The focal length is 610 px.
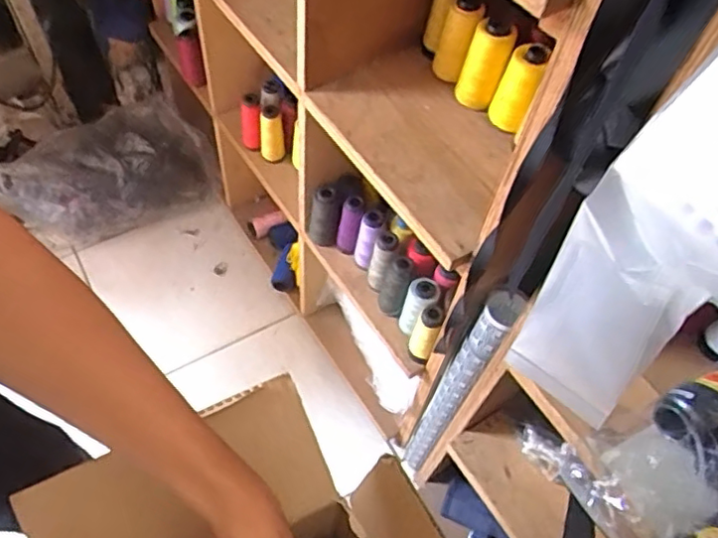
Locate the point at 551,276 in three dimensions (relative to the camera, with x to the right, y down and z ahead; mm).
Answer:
(121, 5, 393)

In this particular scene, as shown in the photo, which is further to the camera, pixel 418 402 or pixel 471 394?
pixel 418 402

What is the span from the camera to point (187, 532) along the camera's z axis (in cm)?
45.9

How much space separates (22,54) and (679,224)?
5.339ft

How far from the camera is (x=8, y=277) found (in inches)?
11.78

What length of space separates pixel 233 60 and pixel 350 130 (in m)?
0.442

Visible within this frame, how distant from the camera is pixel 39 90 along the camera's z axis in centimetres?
153.7

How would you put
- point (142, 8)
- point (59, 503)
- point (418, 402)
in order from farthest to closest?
1. point (142, 8)
2. point (418, 402)
3. point (59, 503)

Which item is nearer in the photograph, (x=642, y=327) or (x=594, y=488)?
(x=642, y=327)

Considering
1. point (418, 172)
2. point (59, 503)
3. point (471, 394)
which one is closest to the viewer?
point (59, 503)

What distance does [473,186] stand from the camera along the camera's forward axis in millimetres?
752

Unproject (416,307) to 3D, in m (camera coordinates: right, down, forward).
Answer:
(0.084, 0.056, 0.903)

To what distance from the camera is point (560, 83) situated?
0.496m

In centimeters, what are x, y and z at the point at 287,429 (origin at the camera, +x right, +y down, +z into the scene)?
(-5.7, 12.8, 48.6)

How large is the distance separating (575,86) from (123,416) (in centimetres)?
39.9

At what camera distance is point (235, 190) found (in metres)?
1.476

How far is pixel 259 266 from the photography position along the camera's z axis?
4.587ft

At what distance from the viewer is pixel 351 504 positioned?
0.486 metres

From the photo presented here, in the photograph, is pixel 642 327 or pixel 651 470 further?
pixel 651 470

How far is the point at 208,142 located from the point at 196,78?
0.686 feet

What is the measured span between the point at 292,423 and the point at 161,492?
111mm

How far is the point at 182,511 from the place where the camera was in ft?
1.508

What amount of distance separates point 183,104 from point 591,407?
1255mm
